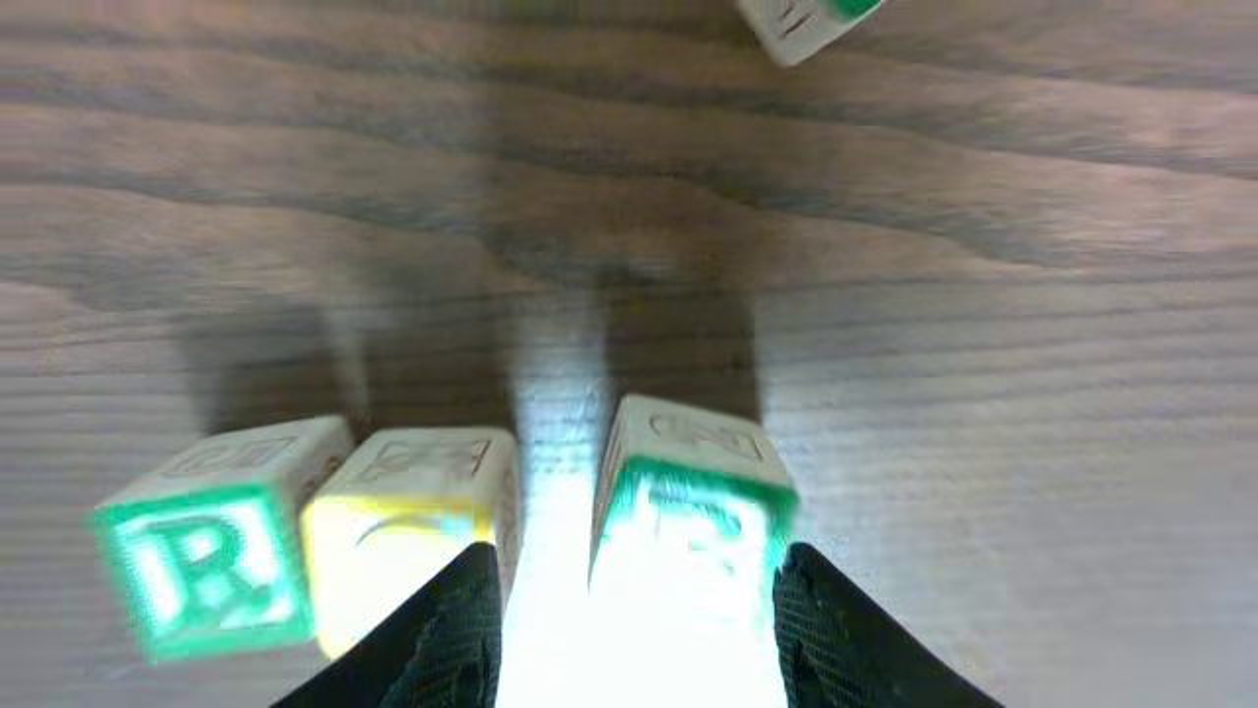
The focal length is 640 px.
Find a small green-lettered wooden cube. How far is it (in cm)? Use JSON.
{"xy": [696, 500], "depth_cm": 10.4}
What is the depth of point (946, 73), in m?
0.117
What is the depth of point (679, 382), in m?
0.131
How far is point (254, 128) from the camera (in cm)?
11.6
